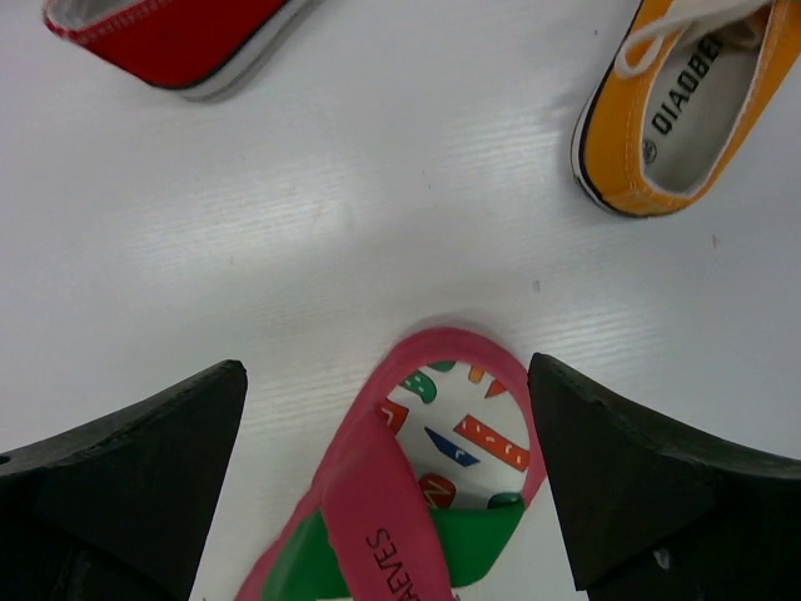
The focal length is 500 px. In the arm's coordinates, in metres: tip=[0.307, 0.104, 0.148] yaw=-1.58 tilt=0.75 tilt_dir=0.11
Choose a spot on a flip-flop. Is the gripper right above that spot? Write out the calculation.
Flip-flop: at (388, 531)
Where the gripper would land: (418, 310)
Gap right in the image ≈ -0.006 m
Gap up in the image ≈ -0.078 m
Image right, in the arm's axes = (cos(yaw), sin(yaw)) = (cos(-1.58), sin(-1.58)) = (-0.009, -1.000)
Image up, in the arm's axes = (-sin(yaw), cos(yaw)) = (1.000, -0.009)
Move = gap right × image right + gap up × image up = -0.006 × (-0.009, -1.000) + (-0.078) × (1.000, -0.009) = (-0.078, 0.007) m
New position = tip + move = (0.307, 0.104) + (-0.078, 0.007) = (0.229, 0.111) m
Distance to move = √((-0.078)² + 0.007²) = 0.078 m
Lined up (within 0.02 m)? 0.078 ≥ 0.02, so no
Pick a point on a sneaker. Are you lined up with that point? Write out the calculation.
Sneaker: at (696, 71)
Where the gripper would land: (418, 310)
Gap right in the image ≈ 0.126 m
Gap up in the image ≈ 0.110 m
Image right, in the arm's axes = (cos(yaw), sin(yaw)) = (cos(-1.58), sin(-1.58)) = (-0.009, -1.000)
Image up, in the arm's axes = (-sin(yaw), cos(yaw)) = (1.000, -0.009)
Move = gap right × image right + gap up × image up = 0.126 × (-0.009, -1.000) + 0.110 × (1.000, -0.009) = (0.109, -0.127) m
New position = tip + move = (0.307, 0.104) + (0.109, -0.127) = (0.416, -0.023) m
Distance to move = √(0.109² + (-0.127)²) = 0.167 m
Lined up (within 0.02 m)? 0.167 ≥ 0.02, so no
